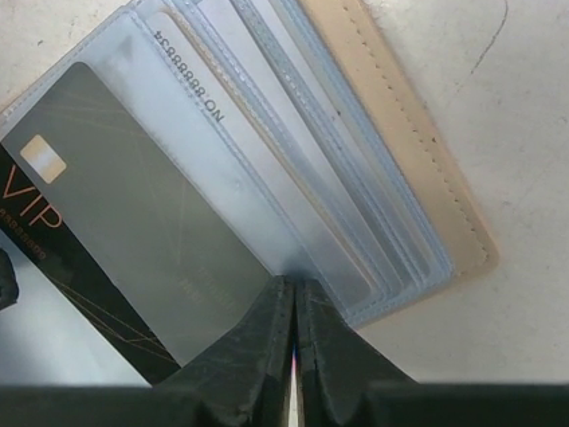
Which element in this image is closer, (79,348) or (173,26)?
(173,26)

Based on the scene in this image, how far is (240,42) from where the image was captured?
140 millimetres

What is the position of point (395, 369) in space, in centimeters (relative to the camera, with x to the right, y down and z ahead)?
(1.6, 2.3, 8.6)

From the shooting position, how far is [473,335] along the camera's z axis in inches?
6.25

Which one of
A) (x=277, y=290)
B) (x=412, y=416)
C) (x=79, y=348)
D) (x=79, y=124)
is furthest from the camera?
(x=79, y=348)

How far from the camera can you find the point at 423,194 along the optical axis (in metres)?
0.147

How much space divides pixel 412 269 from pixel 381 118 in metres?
0.040

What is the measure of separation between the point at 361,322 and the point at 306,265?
2.3cm

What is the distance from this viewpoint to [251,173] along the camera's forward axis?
14.7cm

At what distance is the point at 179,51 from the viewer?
14.1cm

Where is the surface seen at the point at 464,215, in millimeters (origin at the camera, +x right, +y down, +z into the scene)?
(46, 1, 148)

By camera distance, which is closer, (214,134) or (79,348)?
(214,134)

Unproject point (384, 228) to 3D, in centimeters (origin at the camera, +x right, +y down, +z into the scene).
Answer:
(2.6, 0.4, 14.9)

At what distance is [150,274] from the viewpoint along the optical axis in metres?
0.160

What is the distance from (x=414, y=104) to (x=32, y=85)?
0.103m

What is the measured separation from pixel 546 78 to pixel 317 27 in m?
0.056

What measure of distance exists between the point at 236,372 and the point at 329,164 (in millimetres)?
74

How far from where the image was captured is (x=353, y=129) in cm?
14.4

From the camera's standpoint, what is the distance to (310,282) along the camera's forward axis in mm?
137

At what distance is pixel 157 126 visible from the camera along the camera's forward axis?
14.7 centimetres

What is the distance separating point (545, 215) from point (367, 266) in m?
0.047

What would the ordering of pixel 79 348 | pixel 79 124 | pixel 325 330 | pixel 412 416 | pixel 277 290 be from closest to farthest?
pixel 412 416
pixel 325 330
pixel 277 290
pixel 79 124
pixel 79 348
